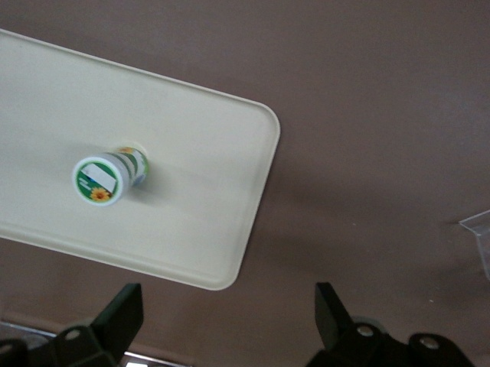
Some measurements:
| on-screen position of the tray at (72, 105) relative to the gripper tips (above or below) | above |
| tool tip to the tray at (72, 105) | 336 millimeters |
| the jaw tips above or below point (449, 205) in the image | below |
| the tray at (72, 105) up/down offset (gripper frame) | 124 millimeters up |
